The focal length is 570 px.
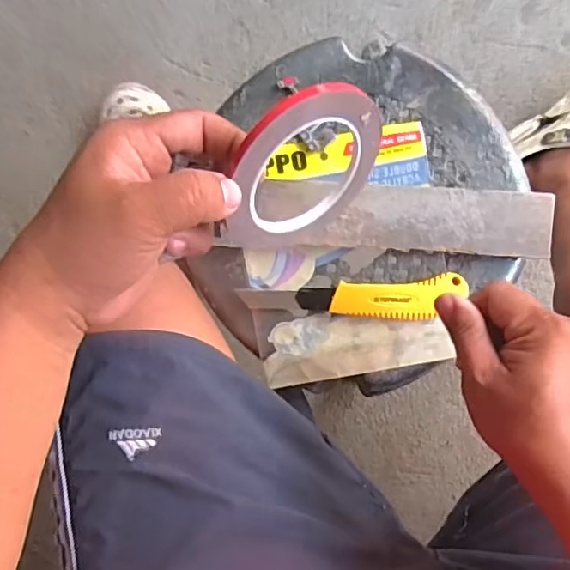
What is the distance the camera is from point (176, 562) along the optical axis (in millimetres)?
382

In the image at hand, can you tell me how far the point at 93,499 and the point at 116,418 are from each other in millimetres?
56

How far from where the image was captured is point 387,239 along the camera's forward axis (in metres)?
0.498

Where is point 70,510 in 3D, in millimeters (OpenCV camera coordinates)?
(-147, 161, 409)

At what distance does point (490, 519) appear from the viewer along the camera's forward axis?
1.487 feet

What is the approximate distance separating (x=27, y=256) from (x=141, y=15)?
82.3 centimetres

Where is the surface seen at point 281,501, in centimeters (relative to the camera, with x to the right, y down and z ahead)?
(-0.1, 16.9, 43.0)

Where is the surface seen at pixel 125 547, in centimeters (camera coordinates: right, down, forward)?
(-10.5, 17.9, 38.6)

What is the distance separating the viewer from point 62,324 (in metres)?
0.318

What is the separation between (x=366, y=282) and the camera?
520mm

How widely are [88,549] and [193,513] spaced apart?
0.242ft

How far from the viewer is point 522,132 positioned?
33.54 inches

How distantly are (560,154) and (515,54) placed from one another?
0.723 feet

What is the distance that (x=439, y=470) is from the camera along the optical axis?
88.2 cm

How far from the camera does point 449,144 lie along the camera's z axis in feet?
1.703

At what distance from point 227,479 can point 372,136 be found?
0.258 m

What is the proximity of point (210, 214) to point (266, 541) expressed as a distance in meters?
0.245

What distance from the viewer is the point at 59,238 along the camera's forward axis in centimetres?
29.8

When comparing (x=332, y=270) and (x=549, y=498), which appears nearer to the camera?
(x=549, y=498)
